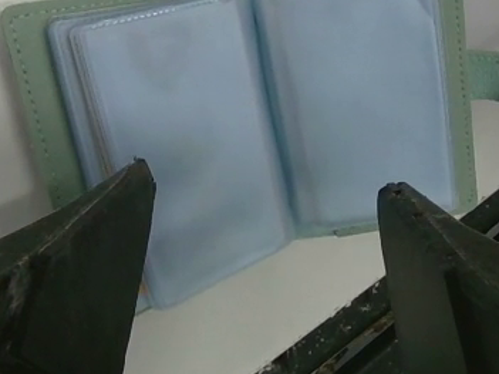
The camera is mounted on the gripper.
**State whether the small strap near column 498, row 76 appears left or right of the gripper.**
right

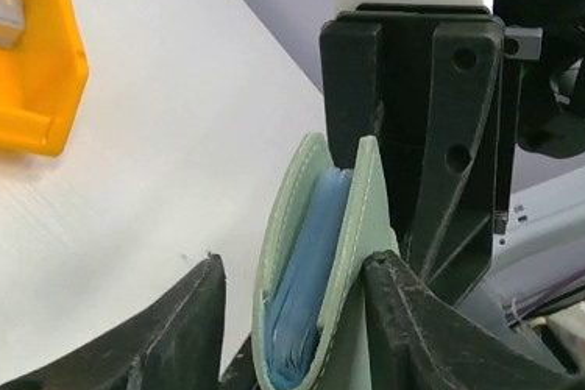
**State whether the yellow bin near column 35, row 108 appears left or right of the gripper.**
left

